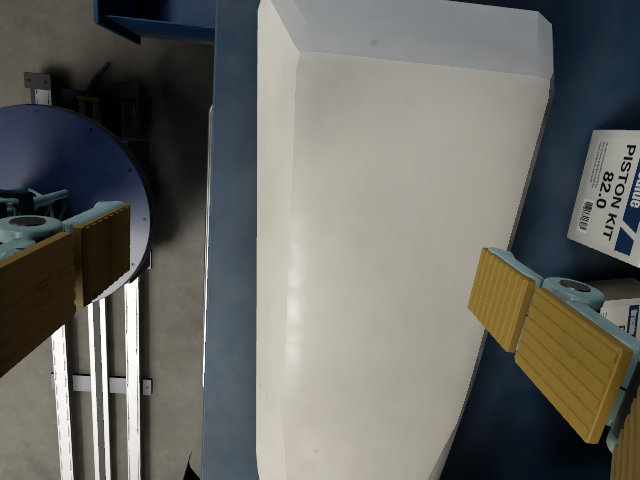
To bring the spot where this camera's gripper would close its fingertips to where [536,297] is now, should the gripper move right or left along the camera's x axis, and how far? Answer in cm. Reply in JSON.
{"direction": "right", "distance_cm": 8.6}

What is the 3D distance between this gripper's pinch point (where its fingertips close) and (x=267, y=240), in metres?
0.156

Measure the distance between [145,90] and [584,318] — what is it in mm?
1276

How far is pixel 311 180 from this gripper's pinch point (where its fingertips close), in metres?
0.110

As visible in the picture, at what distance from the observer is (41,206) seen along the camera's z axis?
3.033ft

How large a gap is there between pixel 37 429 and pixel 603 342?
5.923 ft

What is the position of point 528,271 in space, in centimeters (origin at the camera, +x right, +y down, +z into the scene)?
(8.5, 1.3, 17.4)

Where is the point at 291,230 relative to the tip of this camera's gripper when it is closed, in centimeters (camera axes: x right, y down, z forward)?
(-1.5, -1.7, 11.2)

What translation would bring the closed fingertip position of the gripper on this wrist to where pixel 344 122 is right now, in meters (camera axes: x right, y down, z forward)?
(0.022, -0.088, 0.086)

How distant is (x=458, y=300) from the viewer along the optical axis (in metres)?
0.327

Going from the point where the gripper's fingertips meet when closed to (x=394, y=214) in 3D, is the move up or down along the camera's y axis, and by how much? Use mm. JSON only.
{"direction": "up", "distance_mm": 28}

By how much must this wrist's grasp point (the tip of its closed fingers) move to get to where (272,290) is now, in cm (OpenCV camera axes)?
(-3.2, 3.1, 14.6)

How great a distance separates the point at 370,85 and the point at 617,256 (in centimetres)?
27.2

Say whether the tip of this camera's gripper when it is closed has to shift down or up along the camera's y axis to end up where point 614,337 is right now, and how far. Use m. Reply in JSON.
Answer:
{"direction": "down", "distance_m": 0.018}

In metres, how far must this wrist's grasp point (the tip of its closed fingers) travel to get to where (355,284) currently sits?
0.127

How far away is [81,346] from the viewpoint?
138.9 cm

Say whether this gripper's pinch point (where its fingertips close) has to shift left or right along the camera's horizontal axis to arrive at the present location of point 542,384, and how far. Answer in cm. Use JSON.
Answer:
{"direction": "right", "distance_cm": 8.3}

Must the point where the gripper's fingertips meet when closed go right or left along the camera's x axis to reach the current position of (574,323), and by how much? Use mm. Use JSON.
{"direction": "right", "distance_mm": 87}

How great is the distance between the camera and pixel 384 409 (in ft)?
1.178

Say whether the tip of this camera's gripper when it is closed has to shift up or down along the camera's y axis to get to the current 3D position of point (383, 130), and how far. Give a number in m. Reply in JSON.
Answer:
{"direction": "up", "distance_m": 0.084}
